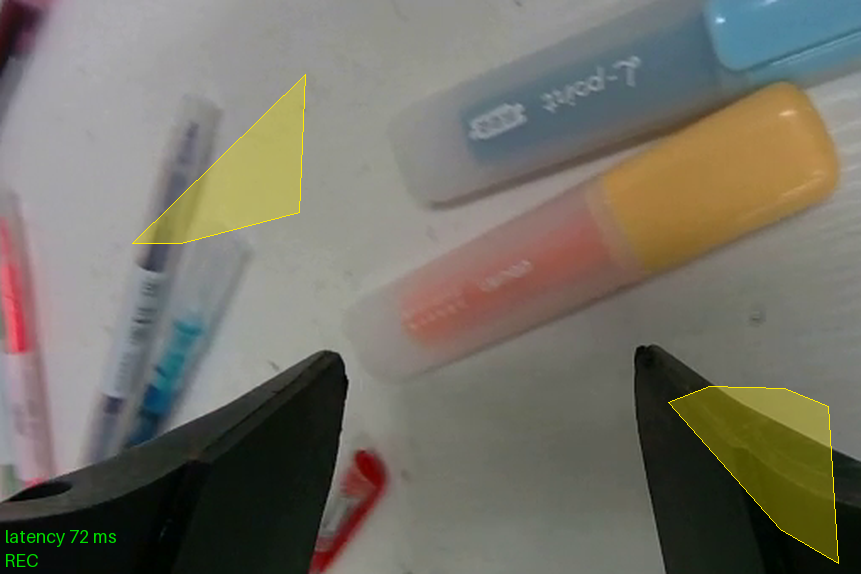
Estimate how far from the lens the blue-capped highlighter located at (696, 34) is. 12 cm
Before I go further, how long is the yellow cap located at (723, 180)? 4 cm
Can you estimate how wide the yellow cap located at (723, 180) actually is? 2 cm
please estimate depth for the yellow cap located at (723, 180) 13 cm
